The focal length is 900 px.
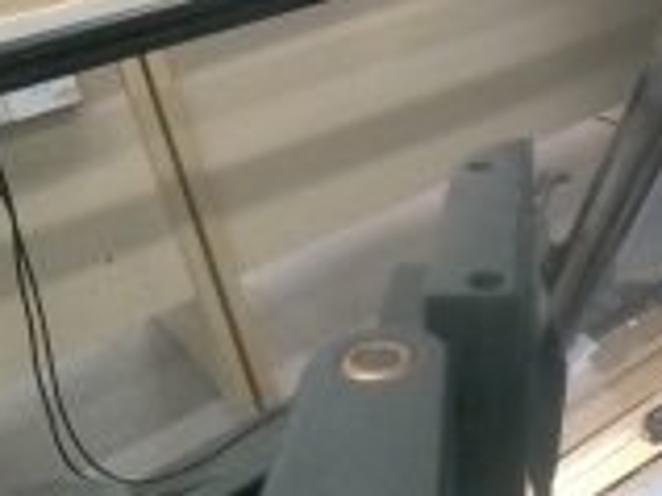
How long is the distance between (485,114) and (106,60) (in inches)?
31.41

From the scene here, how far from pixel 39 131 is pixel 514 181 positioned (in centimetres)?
122.0

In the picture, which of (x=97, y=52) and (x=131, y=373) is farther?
(x=131, y=373)

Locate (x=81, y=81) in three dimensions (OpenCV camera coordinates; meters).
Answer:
(-0.316, -0.220, 1.254)

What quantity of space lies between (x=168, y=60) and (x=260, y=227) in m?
0.298

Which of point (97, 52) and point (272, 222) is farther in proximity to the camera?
point (272, 222)

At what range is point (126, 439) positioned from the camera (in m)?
1.578

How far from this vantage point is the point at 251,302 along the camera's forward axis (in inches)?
58.75

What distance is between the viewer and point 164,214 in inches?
54.10

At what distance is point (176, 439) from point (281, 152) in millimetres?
489

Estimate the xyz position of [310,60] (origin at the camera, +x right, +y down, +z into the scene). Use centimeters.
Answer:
(-2.8, -28.5, 138.9)

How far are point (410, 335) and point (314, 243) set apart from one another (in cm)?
143.6

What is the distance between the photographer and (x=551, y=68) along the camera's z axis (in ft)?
5.147

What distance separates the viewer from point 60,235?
1312 millimetres

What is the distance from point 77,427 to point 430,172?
715 millimetres

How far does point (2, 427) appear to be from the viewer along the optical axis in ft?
5.648

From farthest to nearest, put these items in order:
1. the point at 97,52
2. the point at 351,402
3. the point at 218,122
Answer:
the point at 218,122 → the point at 97,52 → the point at 351,402

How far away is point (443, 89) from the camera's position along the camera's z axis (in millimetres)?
1498

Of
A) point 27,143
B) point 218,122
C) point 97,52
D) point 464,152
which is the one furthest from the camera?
point 464,152

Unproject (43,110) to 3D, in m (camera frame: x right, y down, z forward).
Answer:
(-0.356, -0.179, 1.240)

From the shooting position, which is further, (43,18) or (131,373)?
(131,373)

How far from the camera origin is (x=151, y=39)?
92.0cm

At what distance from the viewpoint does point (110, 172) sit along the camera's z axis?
51.75 inches
